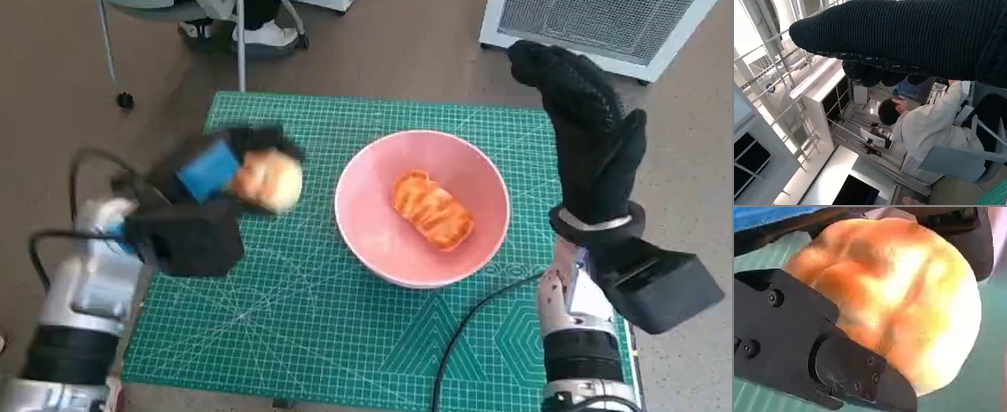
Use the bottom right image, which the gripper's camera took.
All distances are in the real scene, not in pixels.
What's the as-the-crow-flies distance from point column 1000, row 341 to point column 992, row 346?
About 1.1 cm apart.
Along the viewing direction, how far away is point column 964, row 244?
It's roughly 13.3 cm from the lens.
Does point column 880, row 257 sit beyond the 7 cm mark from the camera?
yes
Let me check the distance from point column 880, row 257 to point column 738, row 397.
About 17.7 cm.
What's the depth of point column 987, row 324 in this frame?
Looks like 32.4 cm.
